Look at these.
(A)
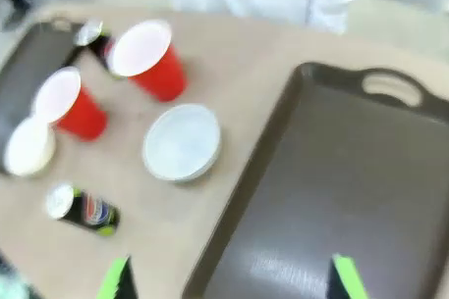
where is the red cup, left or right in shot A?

left

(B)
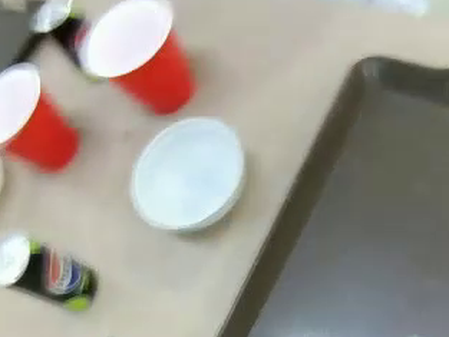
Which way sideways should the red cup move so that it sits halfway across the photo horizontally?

right

